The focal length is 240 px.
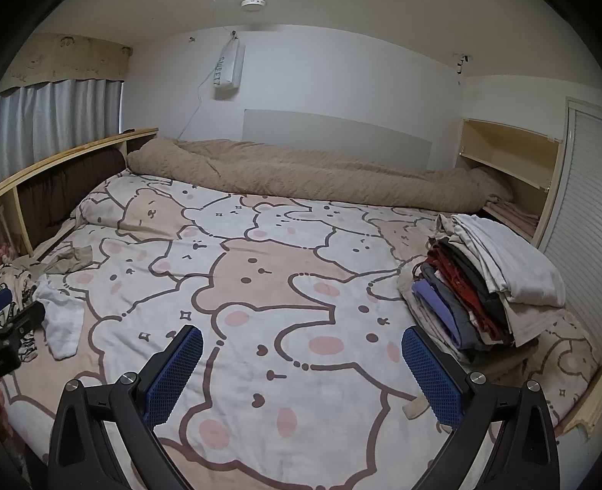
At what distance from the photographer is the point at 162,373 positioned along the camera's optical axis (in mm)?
68

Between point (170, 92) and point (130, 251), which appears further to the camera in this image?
point (170, 92)

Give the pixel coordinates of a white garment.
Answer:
[63,325]

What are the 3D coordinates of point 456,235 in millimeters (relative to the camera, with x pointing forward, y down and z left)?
(378, -23, -295)

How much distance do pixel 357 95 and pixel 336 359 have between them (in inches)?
52.75

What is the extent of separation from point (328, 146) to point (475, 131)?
107.9cm

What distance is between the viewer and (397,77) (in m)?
1.077

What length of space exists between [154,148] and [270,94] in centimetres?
68.8

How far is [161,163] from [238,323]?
93.6cm

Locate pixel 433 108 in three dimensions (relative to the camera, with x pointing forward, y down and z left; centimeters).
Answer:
(115.9, -88.8, -84.1)

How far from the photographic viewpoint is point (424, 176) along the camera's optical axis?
1.221 m

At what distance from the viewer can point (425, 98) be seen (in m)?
1.131

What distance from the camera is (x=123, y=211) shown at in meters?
0.683

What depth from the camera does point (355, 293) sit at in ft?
1.761

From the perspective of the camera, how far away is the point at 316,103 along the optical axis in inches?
45.78

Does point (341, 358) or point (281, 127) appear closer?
point (341, 358)

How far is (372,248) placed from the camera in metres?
0.736

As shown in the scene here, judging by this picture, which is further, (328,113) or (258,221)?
(328,113)
